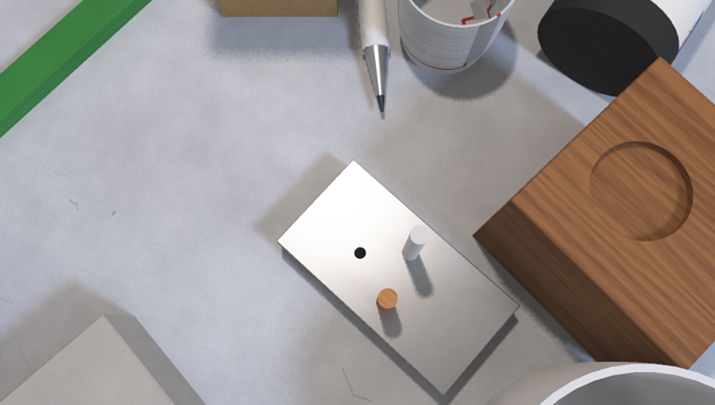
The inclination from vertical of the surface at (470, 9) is 90 degrees.
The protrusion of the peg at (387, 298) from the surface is 1.2 inches.
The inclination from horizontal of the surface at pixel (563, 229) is 0 degrees.
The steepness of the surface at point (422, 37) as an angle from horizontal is 88 degrees.
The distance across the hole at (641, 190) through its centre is 1.4 inches.
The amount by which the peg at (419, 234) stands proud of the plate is 1.9 inches.
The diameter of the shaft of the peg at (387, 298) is 0.3 inches.
